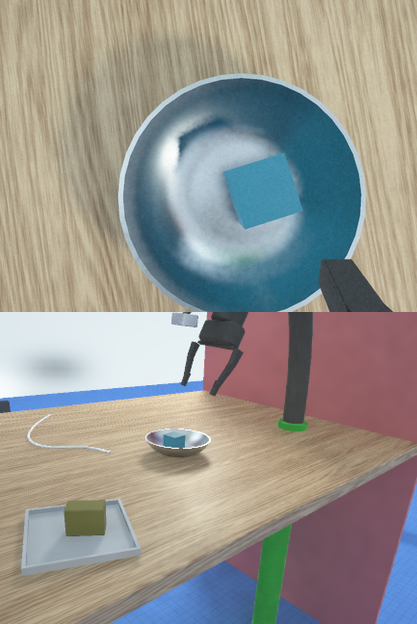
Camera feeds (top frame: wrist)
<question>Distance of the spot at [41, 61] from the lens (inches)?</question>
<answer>11 in from the camera.</answer>
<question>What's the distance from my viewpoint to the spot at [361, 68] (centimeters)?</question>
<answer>28 cm from the camera.</answer>
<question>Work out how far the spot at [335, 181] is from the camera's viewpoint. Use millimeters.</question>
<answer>The depth is 258 mm.</answer>
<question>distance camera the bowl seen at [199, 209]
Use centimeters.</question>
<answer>Its depth is about 27 cm.</answer>
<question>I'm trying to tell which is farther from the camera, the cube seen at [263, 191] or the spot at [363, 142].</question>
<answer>Farther: the spot at [363, 142]</answer>
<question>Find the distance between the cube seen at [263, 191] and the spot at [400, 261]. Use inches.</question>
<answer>About 5 in apart.</answer>
